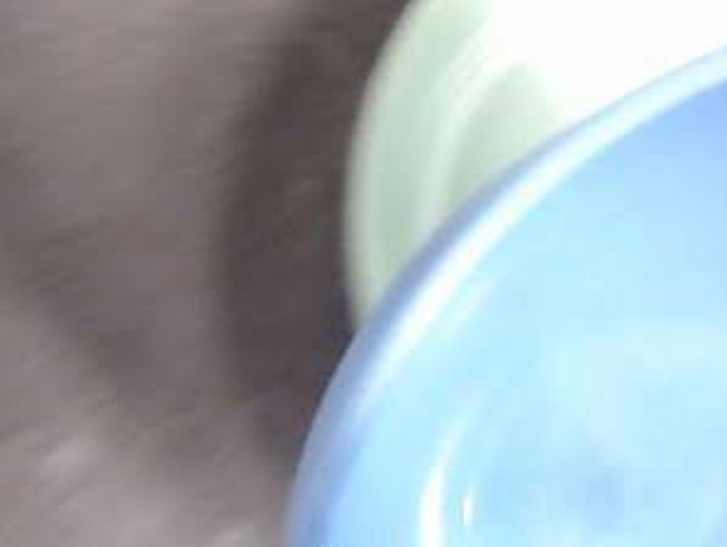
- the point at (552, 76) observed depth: 30 centimetres
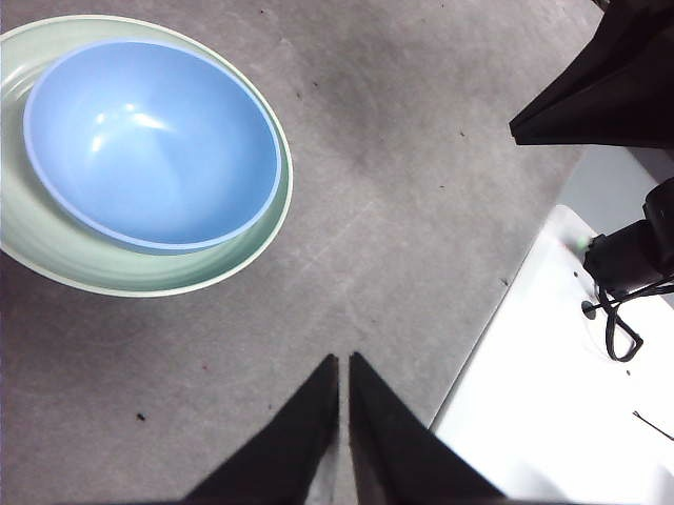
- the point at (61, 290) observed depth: 27 centimetres
